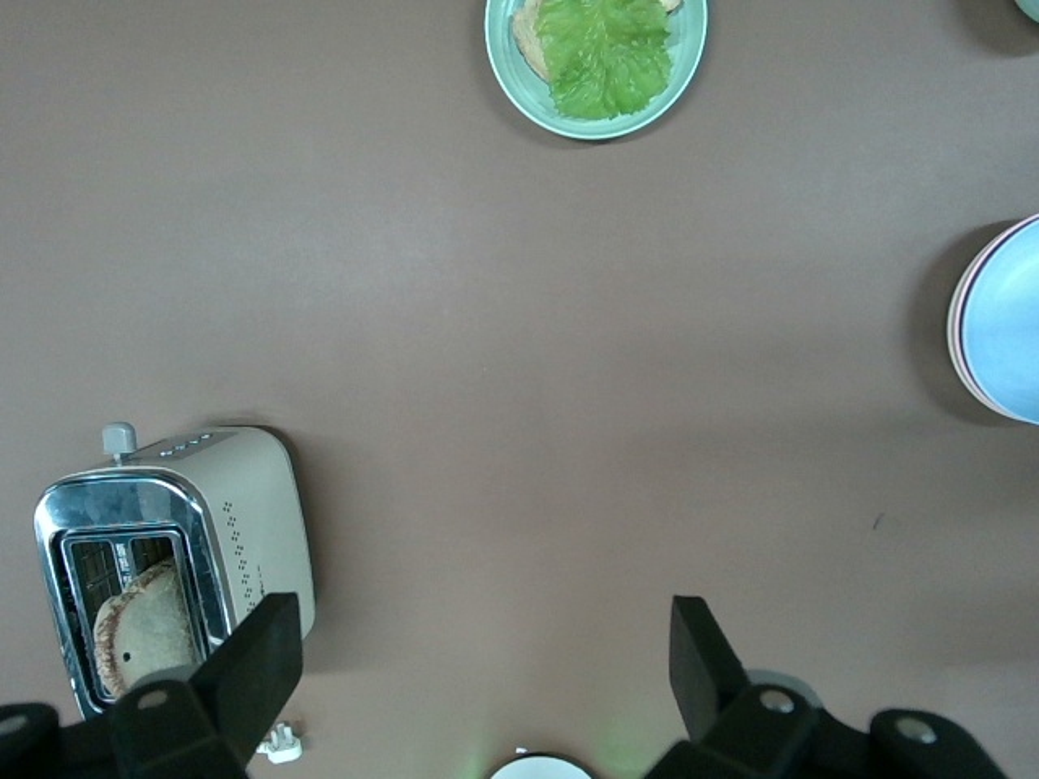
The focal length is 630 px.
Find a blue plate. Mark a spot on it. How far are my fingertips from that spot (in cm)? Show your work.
Where the fingertips would meet: pixel (485, 634), depth: about 16.4 cm
Blue plate: pixel (1007, 325), depth: about 59.1 cm
Forward = object depth - fingertip depth = 59.1 - 16.4 = 42.7 cm
Right of the fingertips: about 46.8 cm
Down from the fingertips: about -13.0 cm
Total distance = sqrt(forward^2 + right^2 + down^2) = sqrt(42.7^2 + 46.8^2 + (-13.0)^2) = 64.7 cm
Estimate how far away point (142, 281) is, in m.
0.65
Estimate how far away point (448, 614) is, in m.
0.69
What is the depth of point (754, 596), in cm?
67.2
